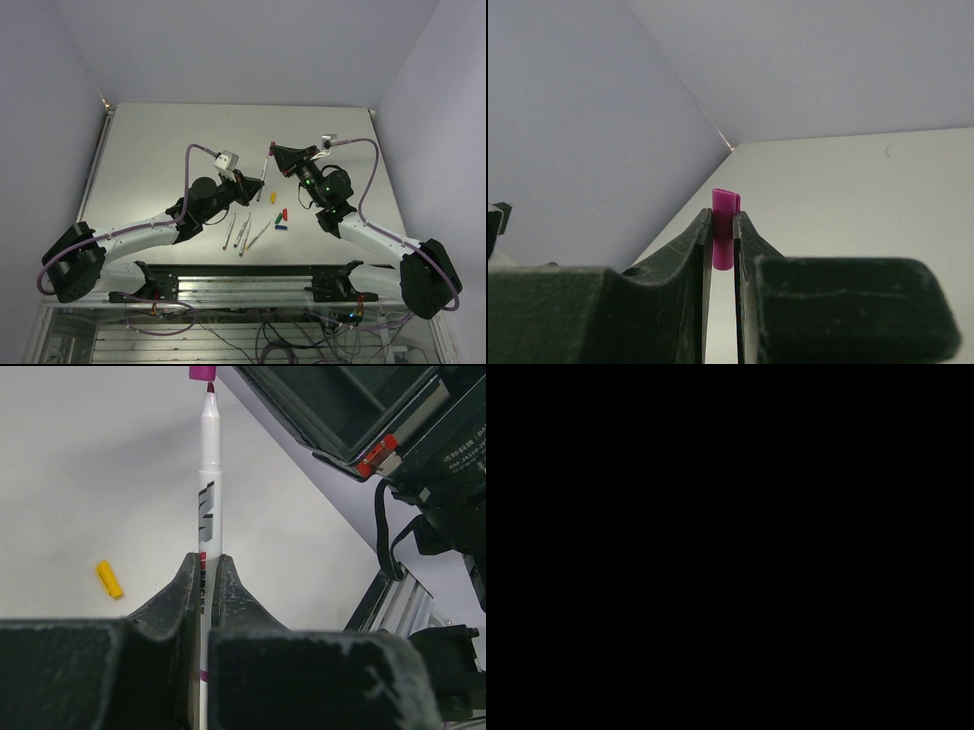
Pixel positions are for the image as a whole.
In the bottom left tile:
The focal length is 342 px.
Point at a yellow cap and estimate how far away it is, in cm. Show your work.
Pixel: (109, 579)
Edge pixels: (100, 563), (117, 598)
Apparent size = sqrt((117 - 100)^2 + (598 - 563)^2) = 39 px
Real size ≈ 4.1 cm
Distance from the camera = focal length * real size / apparent size = 342 * 4.1 / 39 = 36.0 cm
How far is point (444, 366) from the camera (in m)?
0.132
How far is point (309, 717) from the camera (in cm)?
2.9
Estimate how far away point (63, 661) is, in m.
0.032
